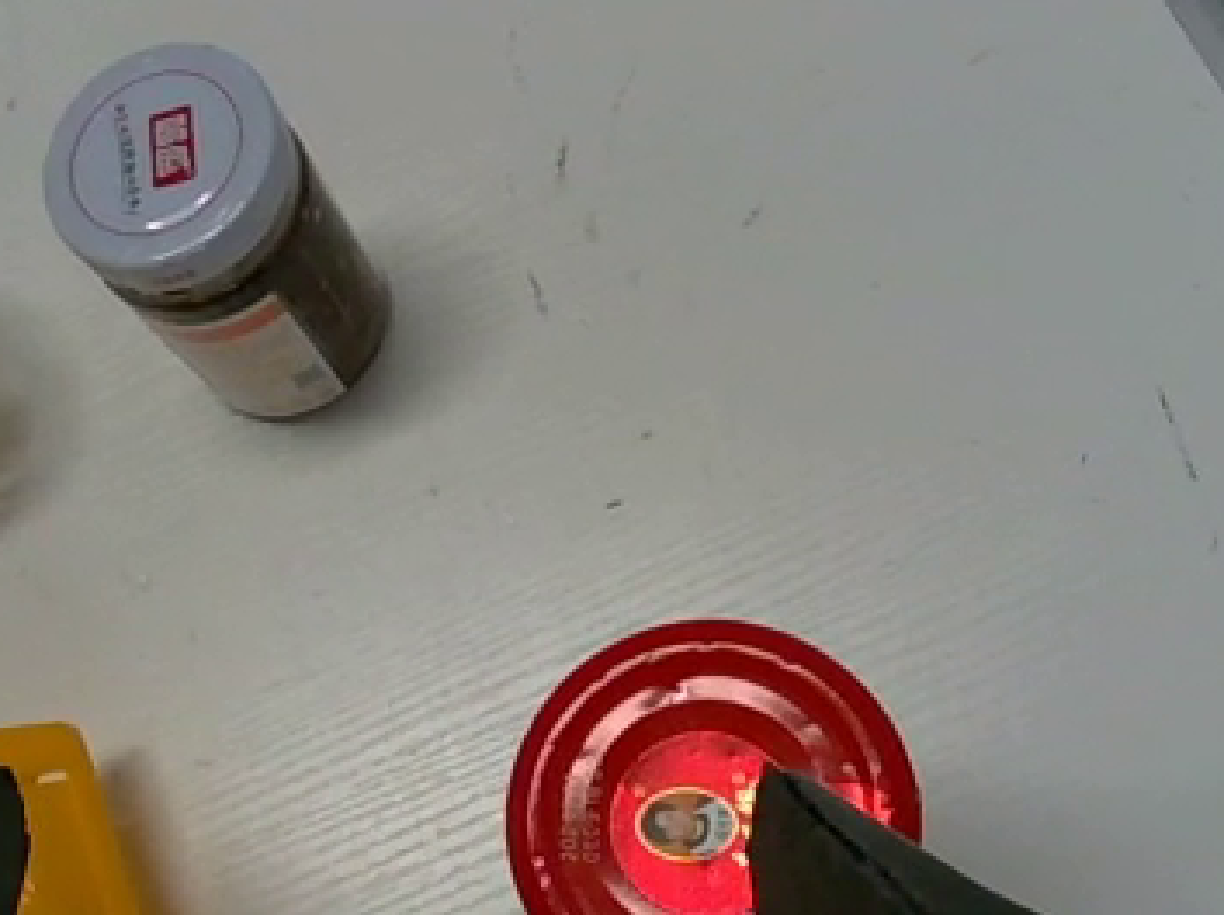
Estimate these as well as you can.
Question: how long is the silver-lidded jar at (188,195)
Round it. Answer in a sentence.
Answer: Taking its longest dimension, the silver-lidded jar at (188,195) measures about 4 inches.

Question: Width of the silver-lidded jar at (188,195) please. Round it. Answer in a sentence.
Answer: The span of the silver-lidded jar at (188,195) from edge to edge is 2 inches.

